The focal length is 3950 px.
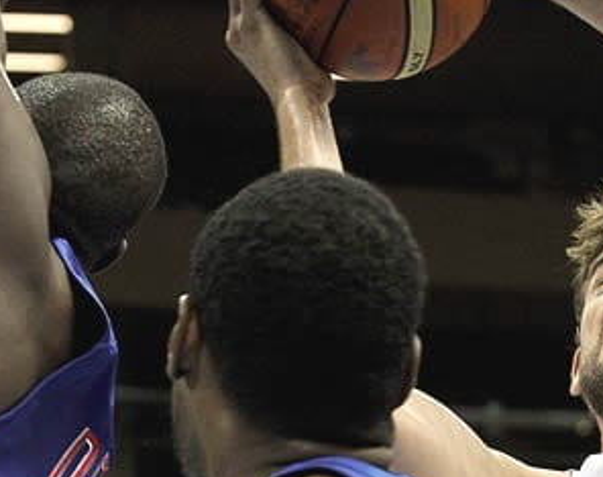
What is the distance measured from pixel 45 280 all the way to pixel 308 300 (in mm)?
1697

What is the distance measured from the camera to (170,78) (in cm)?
2356

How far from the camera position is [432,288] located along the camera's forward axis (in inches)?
920

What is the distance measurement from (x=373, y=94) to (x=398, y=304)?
65.2 feet

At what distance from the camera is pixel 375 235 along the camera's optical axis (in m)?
3.70

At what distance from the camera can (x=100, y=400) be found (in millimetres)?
5560

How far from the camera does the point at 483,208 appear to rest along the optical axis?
23239 mm

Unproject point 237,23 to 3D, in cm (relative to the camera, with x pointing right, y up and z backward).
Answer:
(-10, 35, -641)

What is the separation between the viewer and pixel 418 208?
23.0m

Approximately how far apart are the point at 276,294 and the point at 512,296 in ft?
64.7

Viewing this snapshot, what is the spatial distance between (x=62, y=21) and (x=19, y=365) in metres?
16.8

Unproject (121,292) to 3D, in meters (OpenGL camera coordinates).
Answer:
(-1.02, -0.31, -22.42)

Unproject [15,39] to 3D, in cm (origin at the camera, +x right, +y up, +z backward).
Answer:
(-160, 111, -2208)

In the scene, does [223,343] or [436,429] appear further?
[436,429]

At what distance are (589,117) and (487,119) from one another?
4.07 feet

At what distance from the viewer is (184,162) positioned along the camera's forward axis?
71.5 feet

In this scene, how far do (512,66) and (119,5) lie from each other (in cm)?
272

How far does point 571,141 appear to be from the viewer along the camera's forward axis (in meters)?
23.0

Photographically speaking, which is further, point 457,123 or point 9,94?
point 457,123

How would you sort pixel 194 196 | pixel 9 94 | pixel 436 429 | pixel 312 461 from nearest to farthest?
pixel 312 461, pixel 9 94, pixel 436 429, pixel 194 196

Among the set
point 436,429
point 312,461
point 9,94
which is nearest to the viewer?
point 312,461

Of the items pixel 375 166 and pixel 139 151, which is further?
pixel 375 166

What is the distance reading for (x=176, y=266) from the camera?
22.5 meters
